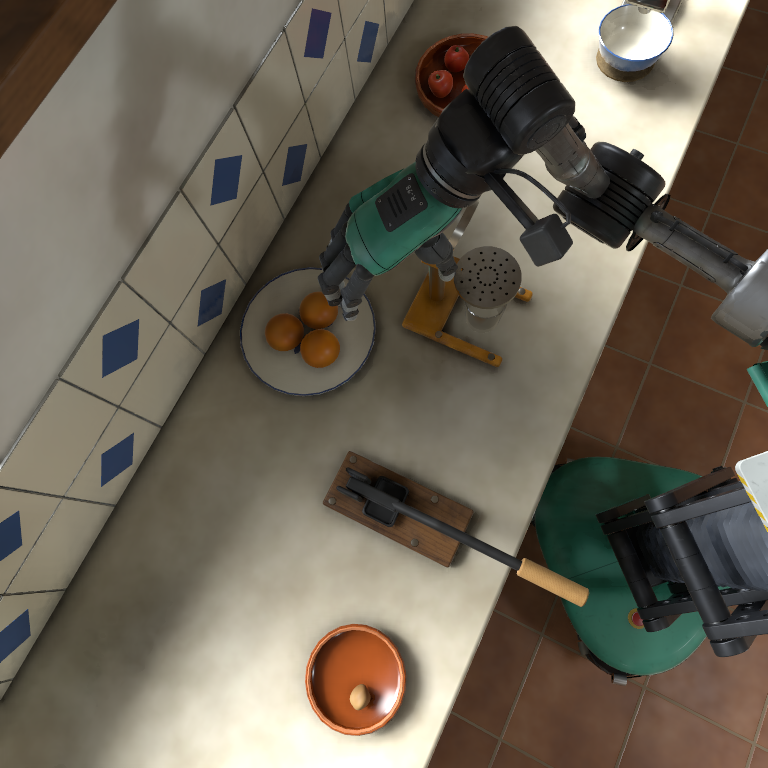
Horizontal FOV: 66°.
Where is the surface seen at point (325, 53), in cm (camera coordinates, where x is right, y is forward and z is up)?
(-10.2, 103.3, 57.6)

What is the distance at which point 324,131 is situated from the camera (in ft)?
3.777

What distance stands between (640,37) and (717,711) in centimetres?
168.6

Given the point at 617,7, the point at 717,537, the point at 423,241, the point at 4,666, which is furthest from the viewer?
the point at 617,7

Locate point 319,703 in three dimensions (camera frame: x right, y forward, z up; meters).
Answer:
(-0.098, 0.902, -0.486)

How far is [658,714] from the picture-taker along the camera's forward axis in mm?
1620

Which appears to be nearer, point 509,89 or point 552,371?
point 509,89

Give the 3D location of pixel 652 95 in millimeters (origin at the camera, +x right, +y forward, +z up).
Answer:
(530, 1171, 570)

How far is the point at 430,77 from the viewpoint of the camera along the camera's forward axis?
1.172 metres

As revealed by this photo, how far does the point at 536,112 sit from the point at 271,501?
30.81 inches

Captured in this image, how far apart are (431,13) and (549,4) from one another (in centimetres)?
24.9

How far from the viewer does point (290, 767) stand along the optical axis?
89.1 cm

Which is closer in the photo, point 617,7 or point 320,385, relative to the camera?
point 320,385

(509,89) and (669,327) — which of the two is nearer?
(509,89)

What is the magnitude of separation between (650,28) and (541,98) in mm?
1042

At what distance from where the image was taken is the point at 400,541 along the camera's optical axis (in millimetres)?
951

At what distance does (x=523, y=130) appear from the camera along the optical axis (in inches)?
15.28

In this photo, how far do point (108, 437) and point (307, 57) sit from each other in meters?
0.697

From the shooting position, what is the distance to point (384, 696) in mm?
901

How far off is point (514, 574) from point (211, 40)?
1.532m

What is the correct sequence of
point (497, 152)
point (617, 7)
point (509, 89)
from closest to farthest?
point (509, 89)
point (497, 152)
point (617, 7)

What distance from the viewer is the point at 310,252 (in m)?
1.132

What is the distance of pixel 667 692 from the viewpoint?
64.28 inches
